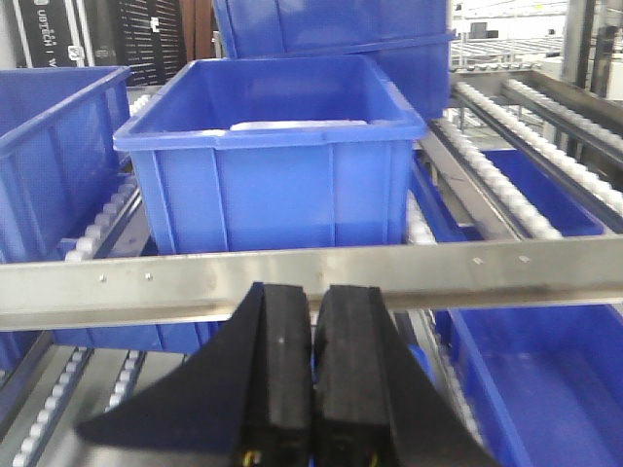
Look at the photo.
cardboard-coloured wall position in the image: no cardboard-coloured wall in this image
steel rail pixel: (311, 282)
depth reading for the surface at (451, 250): 57 cm
